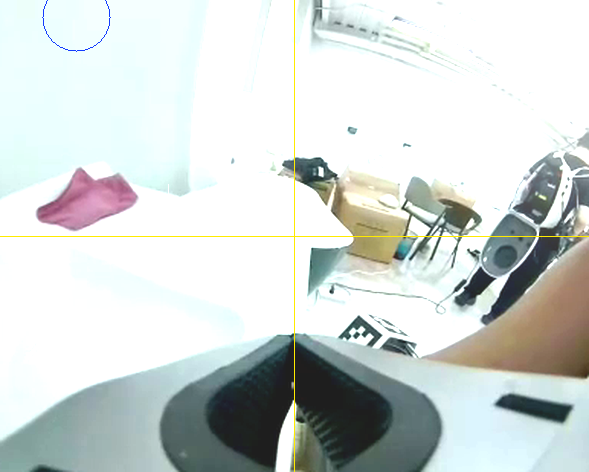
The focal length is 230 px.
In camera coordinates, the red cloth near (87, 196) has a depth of 13.7 in.
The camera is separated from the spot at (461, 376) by 2.3 in.
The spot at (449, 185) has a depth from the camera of 135.7 in.
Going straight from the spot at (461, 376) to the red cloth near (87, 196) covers 21.5 in.
